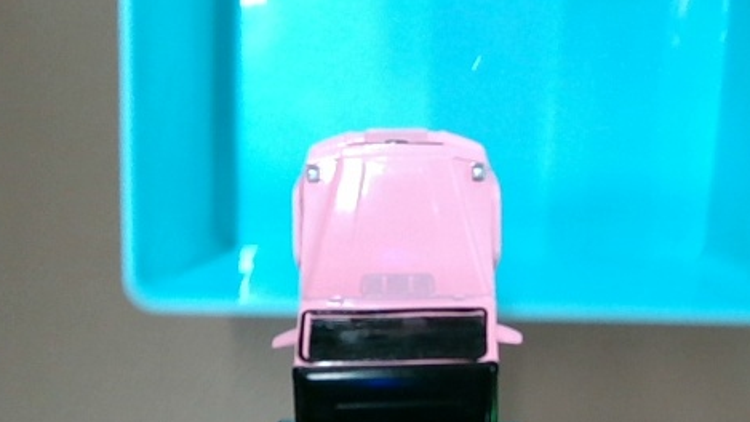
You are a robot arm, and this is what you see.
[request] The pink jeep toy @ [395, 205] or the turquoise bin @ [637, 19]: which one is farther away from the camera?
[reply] The turquoise bin, it's more distant.
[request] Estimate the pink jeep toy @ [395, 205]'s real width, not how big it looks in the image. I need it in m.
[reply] Probably around 0.051 m.
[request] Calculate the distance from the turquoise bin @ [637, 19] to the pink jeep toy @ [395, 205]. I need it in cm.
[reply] About 27.6 cm apart.
